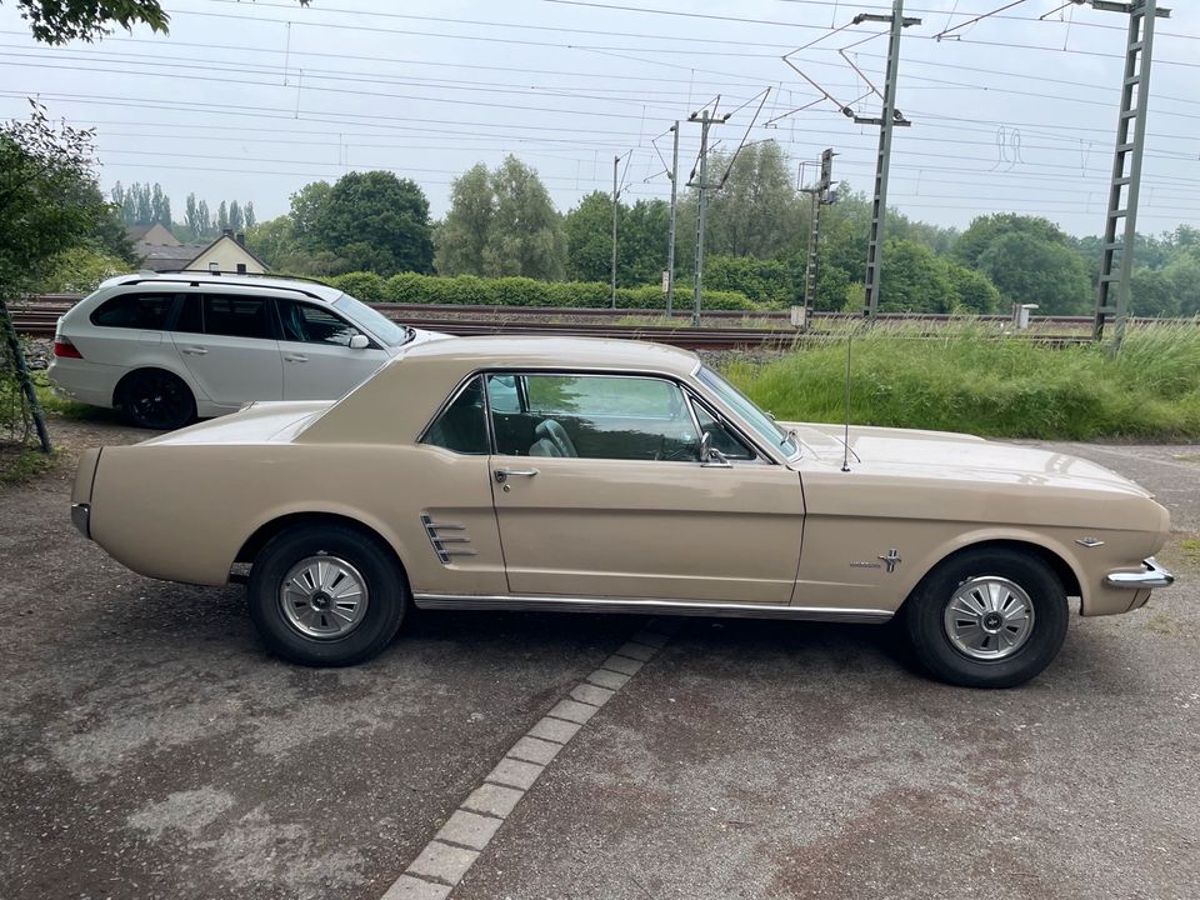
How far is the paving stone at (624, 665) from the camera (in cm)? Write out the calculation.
Edges: (604, 662), (641, 669)
Physical size ≈ 18.3 cm
Apparent size = √((641 - 604)² + (669 - 662)²) = 38 px
Focal length ≈ 990 px
Distance = focal length × physical size / apparent size = 990 × 18.3 / 38 = 476.8 cm
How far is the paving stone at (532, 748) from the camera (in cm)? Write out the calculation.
Edges: (507, 755), (563, 746)
Physical size ≈ 22.5 cm
Apparent size = √((563 - 507)² + (755 - 746)²) = 57 px
Distance = focal length × physical size / apparent size = 990 × 22.5 / 57 = 390.8 cm
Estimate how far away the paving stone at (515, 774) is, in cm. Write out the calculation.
Edges: (486, 778), (544, 767)
Physical size ≈ 22.6 cm
Apparent size = √((544 - 486)² + (778 - 767)²) = 59 px
Distance = focal length × physical size / apparent size = 990 × 22.6 / 59 = 379.2 cm
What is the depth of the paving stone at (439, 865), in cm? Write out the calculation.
Edges: (407, 870), (479, 852)
Physical size ≈ 23.9 cm
Apparent size = √((479 - 407)² + (870 - 852)²) = 74 px
Distance = focal length × physical size / apparent size = 990 × 23.9 / 74 = 319.7 cm
